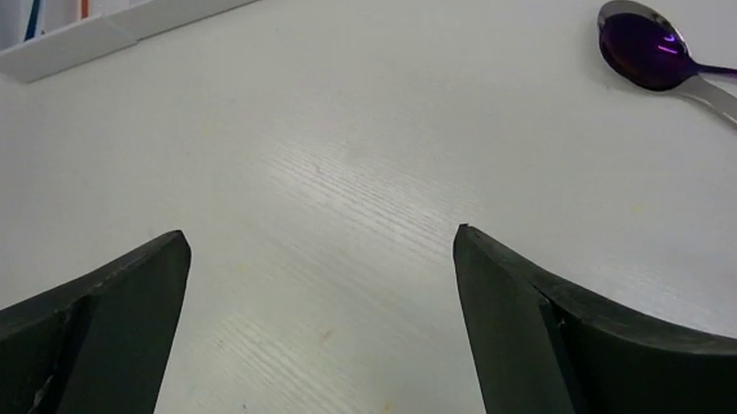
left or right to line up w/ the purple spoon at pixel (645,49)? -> right
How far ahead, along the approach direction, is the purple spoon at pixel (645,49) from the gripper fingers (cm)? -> 15.0 centimeters
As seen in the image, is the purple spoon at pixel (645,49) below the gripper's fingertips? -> no
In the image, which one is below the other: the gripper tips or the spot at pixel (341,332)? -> the spot at pixel (341,332)
